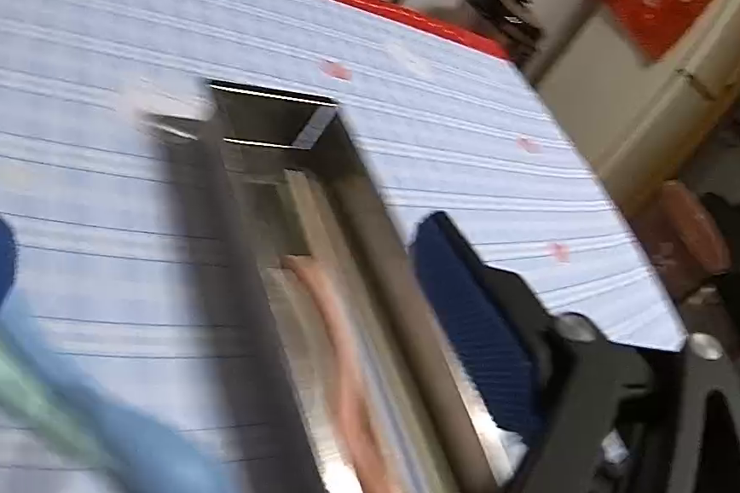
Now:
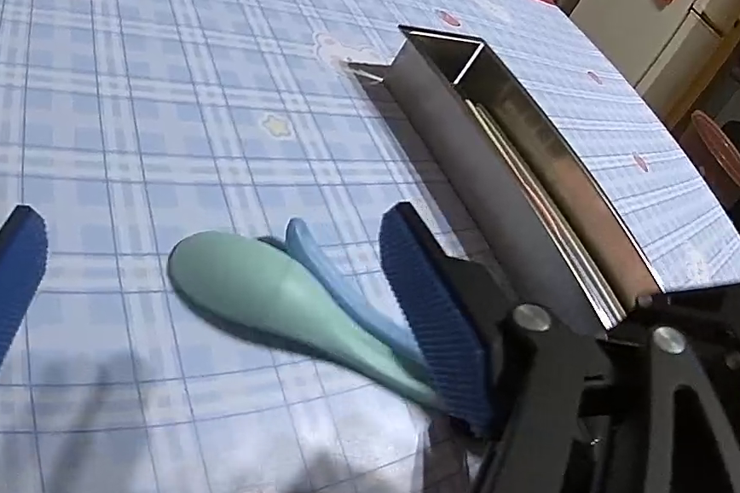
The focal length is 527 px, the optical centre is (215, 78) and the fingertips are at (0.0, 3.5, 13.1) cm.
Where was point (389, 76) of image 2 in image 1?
[202, 134]
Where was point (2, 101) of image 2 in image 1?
out of view
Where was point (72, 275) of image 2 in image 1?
out of view
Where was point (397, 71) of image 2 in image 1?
[206, 129]
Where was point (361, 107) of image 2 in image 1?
[140, 167]
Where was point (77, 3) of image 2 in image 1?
out of view
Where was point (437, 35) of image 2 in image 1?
[255, 92]
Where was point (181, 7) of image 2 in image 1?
out of view
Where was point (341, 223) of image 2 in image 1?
[37, 293]
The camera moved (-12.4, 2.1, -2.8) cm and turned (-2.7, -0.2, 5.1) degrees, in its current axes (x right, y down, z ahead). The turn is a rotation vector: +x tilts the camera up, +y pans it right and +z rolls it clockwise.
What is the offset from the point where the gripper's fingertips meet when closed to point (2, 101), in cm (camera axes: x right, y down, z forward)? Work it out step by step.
Same point in image 1: out of view, so can't triangulate
Depth by eye: about 22.1 cm
Right of the camera: about -9.5 cm
Down from the camera: about 1.0 cm
Offset = (right, down, depth) - fingertips = (-9.5, 1.0, 22.1) - (0.0, 3.5, 13.1) = (-9.5, -2.5, 9.0) cm
Would closing now pinch that exact spot? no
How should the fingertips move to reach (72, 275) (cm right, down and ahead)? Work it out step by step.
Same point in image 1: out of view, so can't triangulate
Depth by eye: about 17.3 cm
Right of the camera: about -5.1 cm
Down from the camera: about 7.0 cm
Offset = (right, down, depth) - fingertips = (-5.1, 7.0, 17.3) - (0.0, 3.5, 13.1) = (-5.1, 3.5, 4.2) cm
Would closing now pinch that exact spot? no
